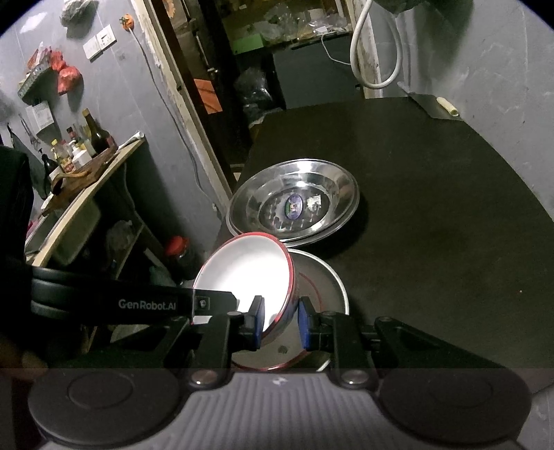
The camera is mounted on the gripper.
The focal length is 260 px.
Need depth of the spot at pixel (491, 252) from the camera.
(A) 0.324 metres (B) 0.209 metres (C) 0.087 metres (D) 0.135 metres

B

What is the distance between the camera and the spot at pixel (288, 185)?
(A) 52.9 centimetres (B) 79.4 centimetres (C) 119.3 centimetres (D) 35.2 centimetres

D

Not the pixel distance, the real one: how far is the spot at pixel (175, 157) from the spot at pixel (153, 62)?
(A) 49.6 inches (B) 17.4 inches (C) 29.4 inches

B

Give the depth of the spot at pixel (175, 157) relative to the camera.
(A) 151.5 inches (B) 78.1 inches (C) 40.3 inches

C

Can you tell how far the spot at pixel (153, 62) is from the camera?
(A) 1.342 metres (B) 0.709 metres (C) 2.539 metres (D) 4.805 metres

B

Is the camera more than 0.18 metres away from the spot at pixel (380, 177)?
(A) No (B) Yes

B

